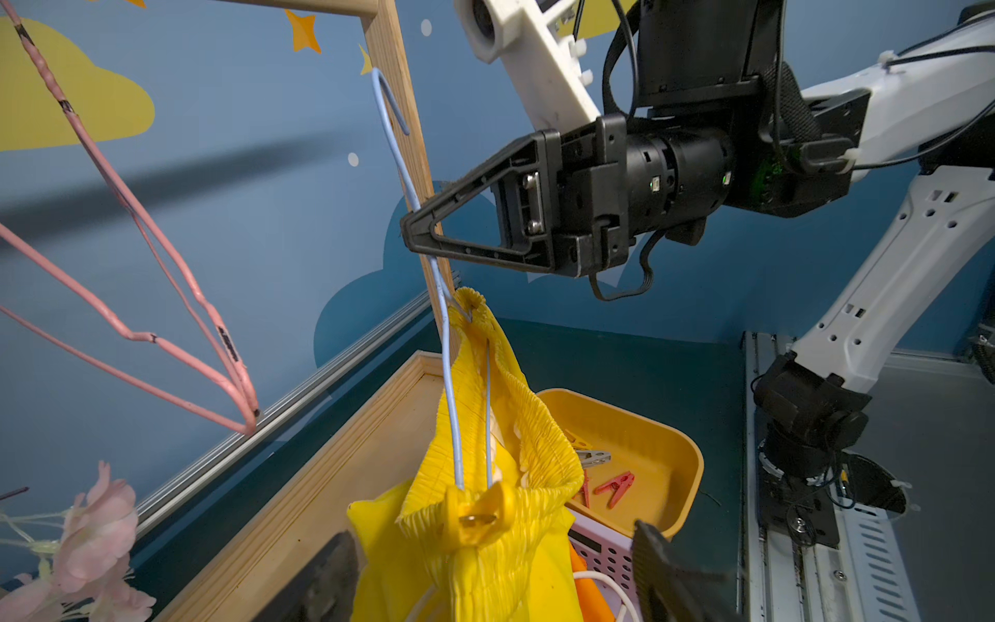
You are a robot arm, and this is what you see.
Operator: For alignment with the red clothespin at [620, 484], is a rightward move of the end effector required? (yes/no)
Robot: Yes.
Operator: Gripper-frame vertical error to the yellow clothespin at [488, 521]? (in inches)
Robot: Down 1.2 in.
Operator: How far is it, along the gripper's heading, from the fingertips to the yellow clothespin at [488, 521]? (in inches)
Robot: Roughly 1.0 in.
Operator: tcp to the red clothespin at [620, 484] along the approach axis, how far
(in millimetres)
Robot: Roughly 268 mm.
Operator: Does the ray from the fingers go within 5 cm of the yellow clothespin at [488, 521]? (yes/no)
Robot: Yes.
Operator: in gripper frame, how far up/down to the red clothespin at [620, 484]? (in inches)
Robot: Down 11.2 in.
